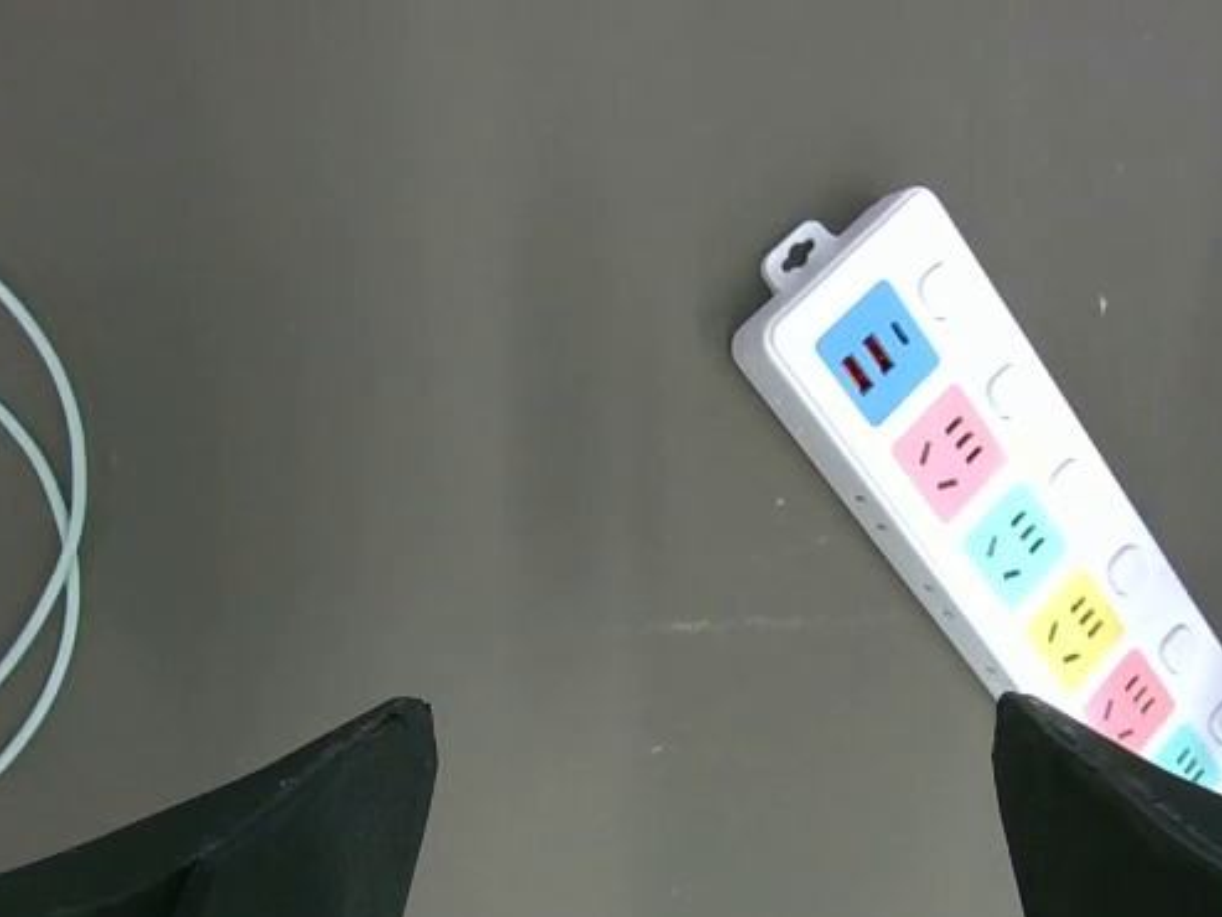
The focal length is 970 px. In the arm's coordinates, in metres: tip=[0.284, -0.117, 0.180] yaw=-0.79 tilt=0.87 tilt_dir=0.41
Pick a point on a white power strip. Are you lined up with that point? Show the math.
White power strip: pixel (886, 353)
Spot straight below the gripper: (511, 622)
Offset right in the picture ≈ 0.112 m
Offset up in the picture ≈ 0.083 m
Picture right, in the arm's axes = (cos(yaw), sin(yaw)) = (cos(-0.79), sin(-0.79)) = (0.704, -0.710)
Picture up, in the arm's axes = (-sin(yaw), cos(yaw)) = (0.710, 0.704)
Move = offset right · picture right + offset up · picture up = 0.112 · (0.704, -0.710) + 0.083 · (0.710, 0.704) = (0.138, -0.021) m
Target = tip + move = (0.284, -0.117) + (0.138, -0.021) = (0.422, -0.138) m
Length of the move = √(0.138² + (-0.021)²) = 0.140 m
Lined up (within 0.02 m)? 0.140 ≥ 0.02, so no
